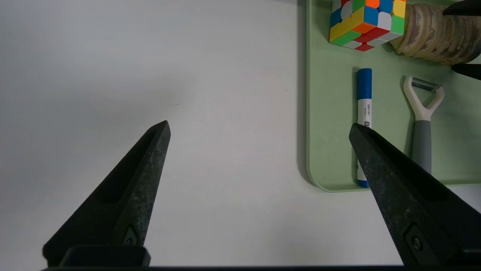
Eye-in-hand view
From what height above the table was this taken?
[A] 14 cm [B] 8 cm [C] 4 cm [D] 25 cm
D
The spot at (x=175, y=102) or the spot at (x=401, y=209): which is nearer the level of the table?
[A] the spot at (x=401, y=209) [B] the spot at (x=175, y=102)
B
